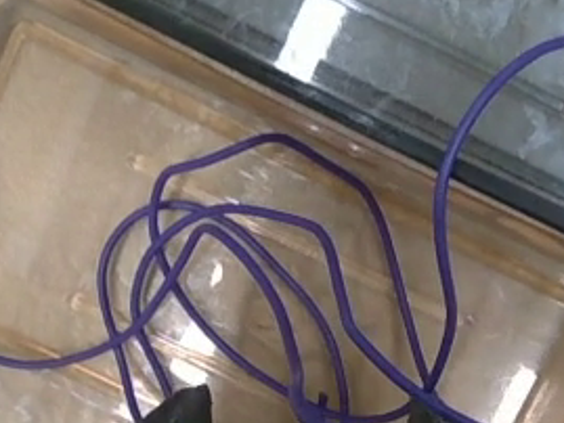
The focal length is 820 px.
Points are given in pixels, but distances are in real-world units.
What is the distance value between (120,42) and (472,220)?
0.264 feet

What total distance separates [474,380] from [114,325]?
78mm

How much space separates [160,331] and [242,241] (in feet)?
0.086

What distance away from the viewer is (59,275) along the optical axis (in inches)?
6.96

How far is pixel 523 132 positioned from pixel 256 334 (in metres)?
0.069

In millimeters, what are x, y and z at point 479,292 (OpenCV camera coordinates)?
(41, 17, 168)

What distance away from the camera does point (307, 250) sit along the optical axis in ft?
0.561

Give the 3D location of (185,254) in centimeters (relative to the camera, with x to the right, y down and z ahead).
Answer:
(-2.0, 0.9, 17.4)

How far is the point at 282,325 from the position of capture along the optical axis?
173 millimetres

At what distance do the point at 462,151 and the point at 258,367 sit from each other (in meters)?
0.062

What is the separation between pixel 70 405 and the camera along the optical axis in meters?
0.179

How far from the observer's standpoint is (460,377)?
0.558 feet

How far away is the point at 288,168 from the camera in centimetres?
17.0

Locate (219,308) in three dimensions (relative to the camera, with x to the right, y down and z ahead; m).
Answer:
(-0.013, 0.021, 0.174)

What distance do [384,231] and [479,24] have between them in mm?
46

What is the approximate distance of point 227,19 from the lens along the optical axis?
168 mm

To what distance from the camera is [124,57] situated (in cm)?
17.2

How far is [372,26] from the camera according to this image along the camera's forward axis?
0.545ft
